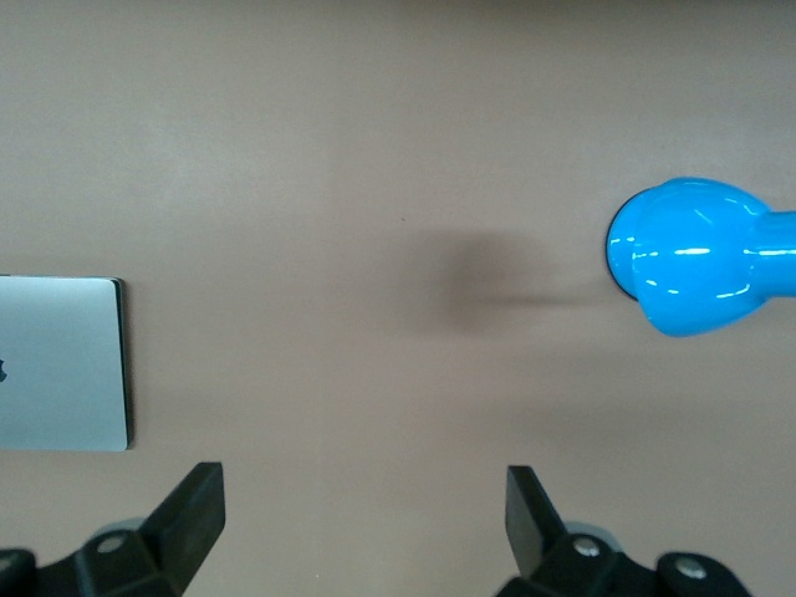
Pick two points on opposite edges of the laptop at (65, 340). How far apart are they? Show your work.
Actual size ≈ 21.0 cm
Opposite edges: (65, 277), (65, 449)
Size in the image = 449 - 277 = 172 px
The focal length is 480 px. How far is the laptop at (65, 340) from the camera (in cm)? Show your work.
Distance = focal length × actual size / size in the image = 480 × 21.0 / 172 = 58.6 cm
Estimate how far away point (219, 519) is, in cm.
15.0
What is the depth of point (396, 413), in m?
0.588
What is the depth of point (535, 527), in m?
0.115
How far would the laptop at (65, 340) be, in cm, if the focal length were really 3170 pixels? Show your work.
Distance = focal length × actual size / size in the image = 3170 × 21.0 / 172 = 387.0 cm
